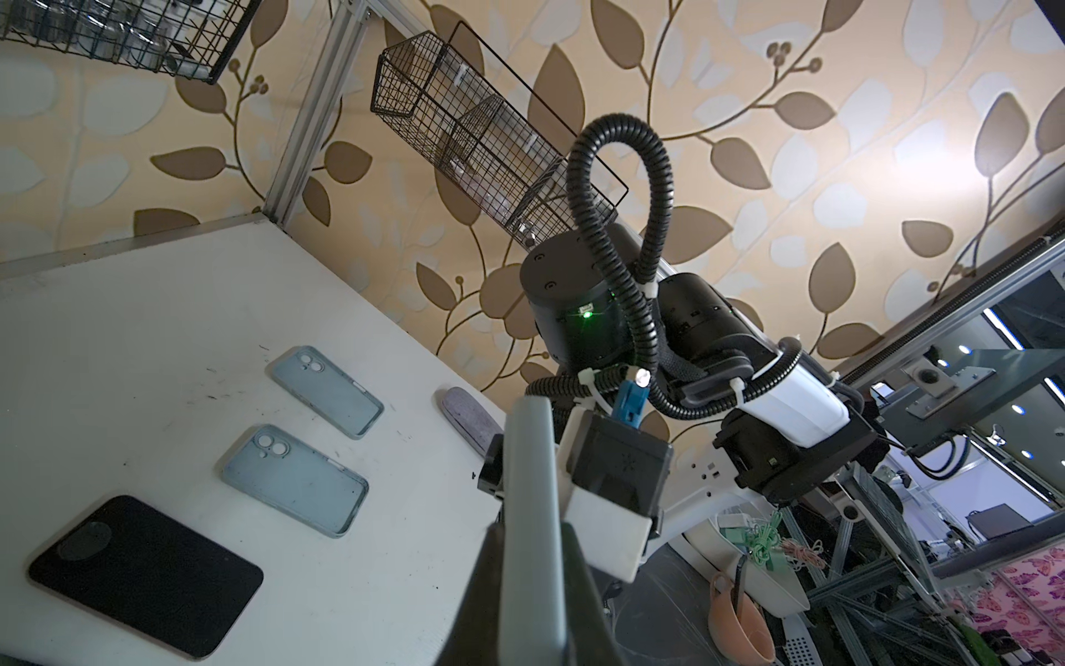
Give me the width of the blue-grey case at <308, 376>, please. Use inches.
About 2.6 in.
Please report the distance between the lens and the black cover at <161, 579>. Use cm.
31.8 cm, roughly.
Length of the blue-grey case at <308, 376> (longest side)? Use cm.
15.4 cm, roughly.
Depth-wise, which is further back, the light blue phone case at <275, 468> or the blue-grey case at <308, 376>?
The blue-grey case, I'd say.
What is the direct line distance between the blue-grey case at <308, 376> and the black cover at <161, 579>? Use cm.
Close to 25.7 cm.
